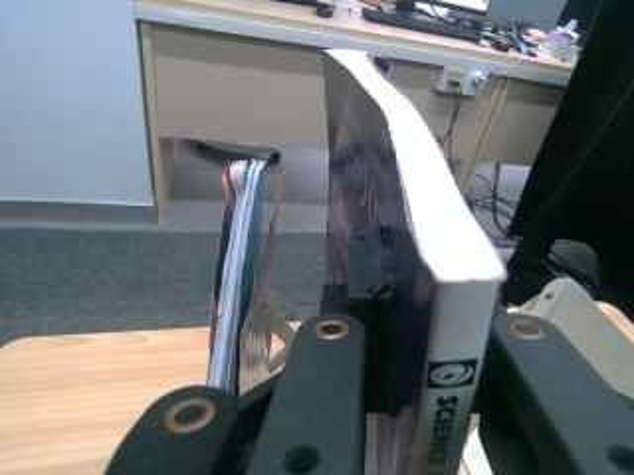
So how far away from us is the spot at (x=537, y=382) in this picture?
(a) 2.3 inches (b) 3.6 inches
a
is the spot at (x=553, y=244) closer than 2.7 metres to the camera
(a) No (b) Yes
b
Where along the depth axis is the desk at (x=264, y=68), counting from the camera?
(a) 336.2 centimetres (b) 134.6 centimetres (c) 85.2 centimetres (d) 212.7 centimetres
b
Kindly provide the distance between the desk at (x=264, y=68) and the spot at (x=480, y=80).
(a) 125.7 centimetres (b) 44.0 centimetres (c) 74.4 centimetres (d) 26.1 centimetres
c
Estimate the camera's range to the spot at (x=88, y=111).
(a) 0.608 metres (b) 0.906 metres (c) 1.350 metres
c
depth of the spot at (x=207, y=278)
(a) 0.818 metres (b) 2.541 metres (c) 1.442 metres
c
